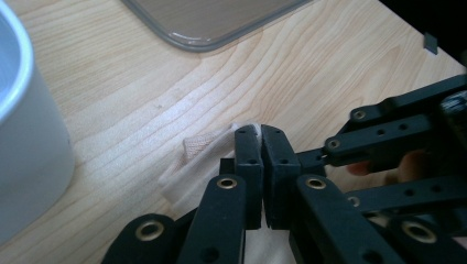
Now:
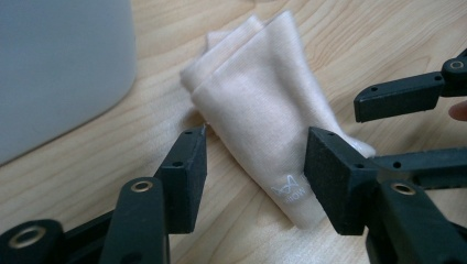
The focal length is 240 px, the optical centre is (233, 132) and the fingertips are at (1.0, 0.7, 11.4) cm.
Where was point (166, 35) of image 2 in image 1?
[108, 107]
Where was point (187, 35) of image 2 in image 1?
[131, 105]
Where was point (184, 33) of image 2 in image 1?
[127, 102]
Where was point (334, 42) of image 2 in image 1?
[278, 93]
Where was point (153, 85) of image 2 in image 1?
[97, 169]
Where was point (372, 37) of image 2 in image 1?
[313, 84]
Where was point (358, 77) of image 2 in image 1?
[301, 129]
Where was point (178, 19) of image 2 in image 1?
[121, 86]
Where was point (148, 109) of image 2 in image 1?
[95, 198]
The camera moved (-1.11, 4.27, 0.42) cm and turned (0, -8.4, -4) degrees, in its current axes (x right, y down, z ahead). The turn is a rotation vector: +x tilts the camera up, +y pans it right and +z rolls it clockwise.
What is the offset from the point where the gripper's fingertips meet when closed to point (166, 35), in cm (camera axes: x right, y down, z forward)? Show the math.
Match in image 1: (108, 107)
Lens distortion: small
With the camera's turn undone = (108, 107) rotated by (0, 8.4, 4) degrees = (152, 102)
Parallax in y = 102 - 35 = 67 px
Pixels from centre = 102 - 132 = -30 px
Depth = (focal length * move down - pixels from centre * move ahead) / parallax = (240 * 4.27 - (-30) * 0.42) / 67 = (1024.8 - (-12.6)) / 67 = 1037.4 / 67 = 15.5 cm
Right of the camera = (x - centre x) * depth / focal length = (166 - 233) * 15.5 / 240 = -4.3 cm
Down from the camera = (y - centre y) * depth / focal length = (35 - 132) * 15.5 / 240 = -6.3 cm
Offset = (right, down, depth) - fingertips = (-4.3, -6.3, 15.5) - (1.0, 0.7, 11.4) = (-5.3, -7.0, 4.1) cm
Between the fingers? no
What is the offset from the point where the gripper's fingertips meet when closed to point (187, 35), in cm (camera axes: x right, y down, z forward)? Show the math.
Match in image 1: (131, 105)
Lens distortion: small
With the camera's turn undone = (131, 105) rotated by (0, 8.4, 4) degrees = (172, 101)
Parallax in y = 101 - 35 = 66 px
Pixels from centre = 101 - 132 = -31 px
Depth = (focal length * move down - pixels from centre * move ahead) / parallax = (240 * 4.27 - (-31) * 0.42) / 66 = (1024.8 - (-13.02)) / 66 = 1037.82 / 66 = 15.7 cm
Right of the camera = (x - centre x) * depth / focal length = (187 - 233) * 15.7 / 240 = -3.0 cm
Down from the camera = (y - centre y) * depth / focal length = (35 - 132) * 15.7 / 240 = -6.3 cm
Offset = (right, down, depth) - fingertips = (-3.0, -6.3, 15.7) - (1.0, 0.7, 11.4) = (-4.0, -7.0, 4.3) cm
Between the fingers? no
